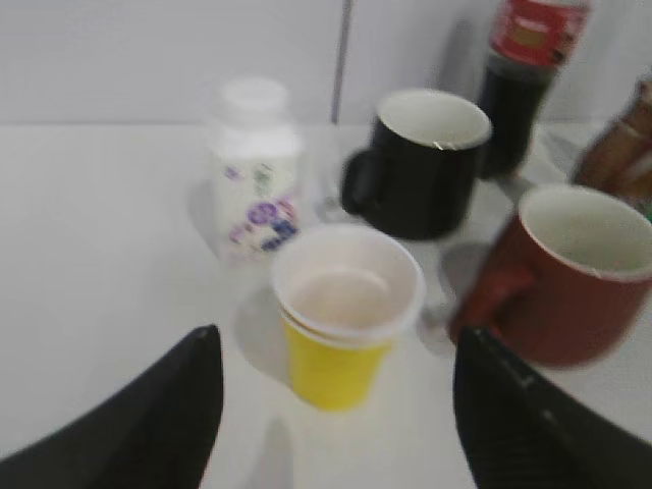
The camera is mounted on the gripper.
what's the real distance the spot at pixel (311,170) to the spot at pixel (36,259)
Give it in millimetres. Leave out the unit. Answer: 217
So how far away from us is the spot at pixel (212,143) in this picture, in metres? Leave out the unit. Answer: 0.295
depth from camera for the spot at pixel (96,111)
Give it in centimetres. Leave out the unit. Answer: 45.9
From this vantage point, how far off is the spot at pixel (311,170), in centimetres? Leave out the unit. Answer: 43.6
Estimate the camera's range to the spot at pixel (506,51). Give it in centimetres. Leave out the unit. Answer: 37.8
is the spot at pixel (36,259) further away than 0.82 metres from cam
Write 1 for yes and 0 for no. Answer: 0
